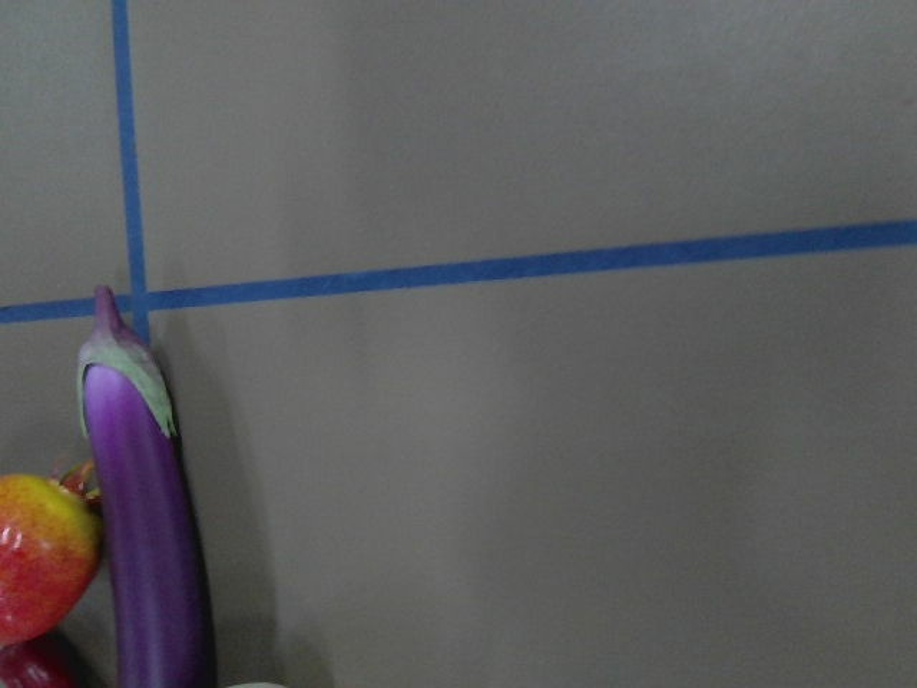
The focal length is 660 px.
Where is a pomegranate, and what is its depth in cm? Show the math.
Location: (40, 558)
Edge pixels: (50, 479), (50, 629)
Size in pixels = 629 - 479 = 150 px
True size: about 7.0 cm
Distance = focal length * true size / size in pixels = 660 * 7.0 / 150 = 30.8 cm
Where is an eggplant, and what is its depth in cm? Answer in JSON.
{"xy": [145, 531], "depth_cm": 31.6}
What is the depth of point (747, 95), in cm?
27.0
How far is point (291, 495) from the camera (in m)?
0.329
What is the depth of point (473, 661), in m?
0.304
